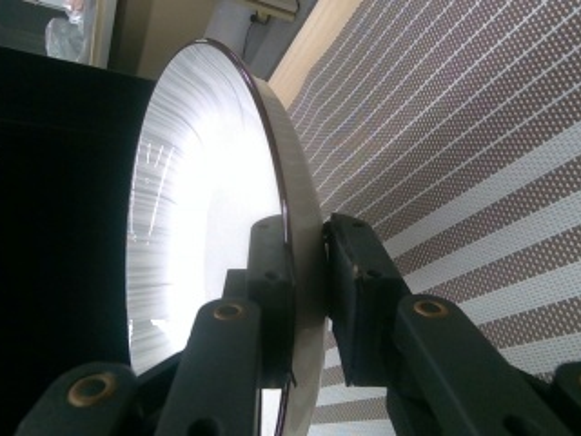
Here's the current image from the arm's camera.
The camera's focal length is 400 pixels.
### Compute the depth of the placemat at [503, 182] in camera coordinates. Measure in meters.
about 0.171 m

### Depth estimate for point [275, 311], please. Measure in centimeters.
about 7.7 cm

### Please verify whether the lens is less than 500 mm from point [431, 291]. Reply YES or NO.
YES

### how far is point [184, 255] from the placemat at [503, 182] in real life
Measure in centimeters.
about 16.7 cm

